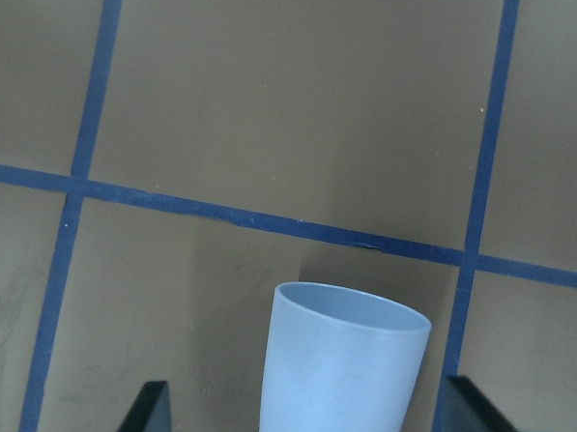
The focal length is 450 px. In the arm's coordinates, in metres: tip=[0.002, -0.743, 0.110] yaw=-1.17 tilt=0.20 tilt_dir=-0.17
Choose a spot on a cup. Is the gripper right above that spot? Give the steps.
Cup: at (346, 351)
Spot straight below the gripper: (286, 359)
Error right in the picture ~ 0.025 m
Error up in the picture ~ 0.006 m
Picture right, in the arm's axes = (cos(yaw), sin(yaw)) = (cos(-1.17), sin(-1.17)) = (0.390, -0.921)
Picture up, in the arm's axes = (-sin(yaw), cos(yaw)) = (0.921, 0.390)
Move = error right * picture right + error up * picture up = 0.025 * (0.390, -0.921) + 0.006 * (0.921, 0.390) = (0.015, -0.021) m
Target = tip + move = (0.002, -0.743) + (0.015, -0.021) = (0.017, -0.764) m
Distance to move = sqrt(0.015**2 + (-0.021)**2) = 0.026 m
Lined up (within 0.02 m)? 0.026 >= 0.02, so no
